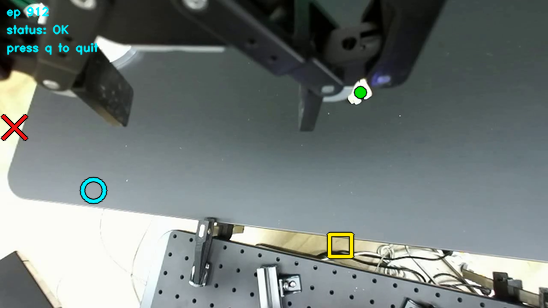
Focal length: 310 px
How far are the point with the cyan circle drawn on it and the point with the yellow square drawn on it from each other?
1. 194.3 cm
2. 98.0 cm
2.
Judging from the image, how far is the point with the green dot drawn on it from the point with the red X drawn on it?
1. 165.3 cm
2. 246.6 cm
1.
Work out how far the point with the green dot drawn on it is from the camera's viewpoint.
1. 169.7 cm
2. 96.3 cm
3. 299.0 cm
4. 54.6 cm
4.
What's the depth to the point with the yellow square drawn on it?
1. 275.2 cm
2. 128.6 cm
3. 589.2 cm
2.
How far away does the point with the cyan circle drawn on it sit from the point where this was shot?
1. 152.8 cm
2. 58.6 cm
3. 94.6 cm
2.
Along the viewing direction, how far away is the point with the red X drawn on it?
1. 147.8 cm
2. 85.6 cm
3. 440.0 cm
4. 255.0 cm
1.
